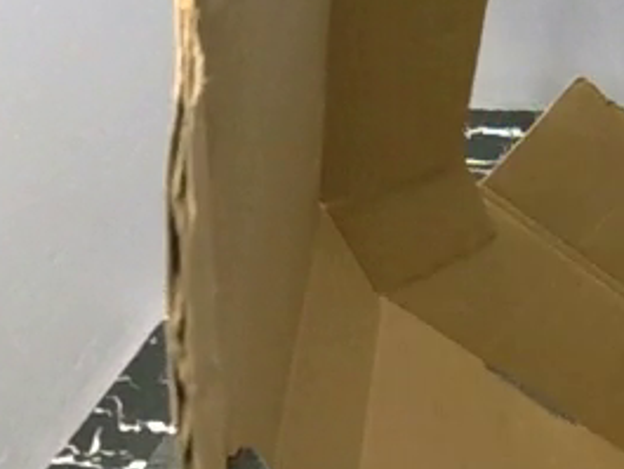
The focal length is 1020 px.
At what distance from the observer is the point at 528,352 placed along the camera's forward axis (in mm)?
470

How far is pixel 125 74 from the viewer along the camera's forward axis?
720mm

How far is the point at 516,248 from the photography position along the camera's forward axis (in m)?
0.446

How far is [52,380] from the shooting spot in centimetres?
68.8

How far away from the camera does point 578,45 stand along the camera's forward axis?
0.775 meters

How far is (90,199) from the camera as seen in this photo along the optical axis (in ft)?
2.305

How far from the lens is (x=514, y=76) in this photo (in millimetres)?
820

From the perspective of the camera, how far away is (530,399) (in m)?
0.480

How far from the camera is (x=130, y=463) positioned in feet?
2.147
